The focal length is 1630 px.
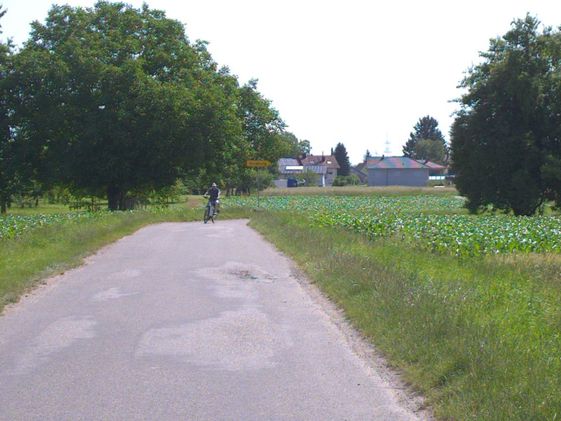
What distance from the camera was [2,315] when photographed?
17.8 meters

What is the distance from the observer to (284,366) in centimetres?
1286

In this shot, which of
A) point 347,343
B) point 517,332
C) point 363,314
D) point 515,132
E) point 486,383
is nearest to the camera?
point 486,383

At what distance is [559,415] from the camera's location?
8.95 m

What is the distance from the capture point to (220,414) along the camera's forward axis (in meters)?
10.2

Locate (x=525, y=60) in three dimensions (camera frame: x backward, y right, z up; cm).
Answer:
(-7920, 1192, 726)

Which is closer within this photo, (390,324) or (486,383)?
(486,383)

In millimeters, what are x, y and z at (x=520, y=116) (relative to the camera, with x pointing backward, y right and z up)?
(-79244, 11649, 4550)

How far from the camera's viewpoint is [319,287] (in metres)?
21.8

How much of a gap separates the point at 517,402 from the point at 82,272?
17.4 m

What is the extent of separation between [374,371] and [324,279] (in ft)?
35.2

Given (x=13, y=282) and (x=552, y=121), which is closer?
(x=13, y=282)

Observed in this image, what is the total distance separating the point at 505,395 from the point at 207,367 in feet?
11.2

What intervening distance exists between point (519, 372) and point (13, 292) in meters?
10.7

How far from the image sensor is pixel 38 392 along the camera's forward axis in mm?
11441

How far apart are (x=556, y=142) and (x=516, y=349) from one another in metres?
69.4

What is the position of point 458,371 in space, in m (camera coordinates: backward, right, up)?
(-11.12, 1.21, -1.09)

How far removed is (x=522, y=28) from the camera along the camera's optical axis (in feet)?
262

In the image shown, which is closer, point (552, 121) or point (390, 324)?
point (390, 324)

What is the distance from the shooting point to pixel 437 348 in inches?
494

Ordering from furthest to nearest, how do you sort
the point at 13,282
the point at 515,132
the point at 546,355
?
1. the point at 515,132
2. the point at 13,282
3. the point at 546,355

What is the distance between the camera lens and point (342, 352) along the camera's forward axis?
1379 cm

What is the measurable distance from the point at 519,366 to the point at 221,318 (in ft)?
22.9
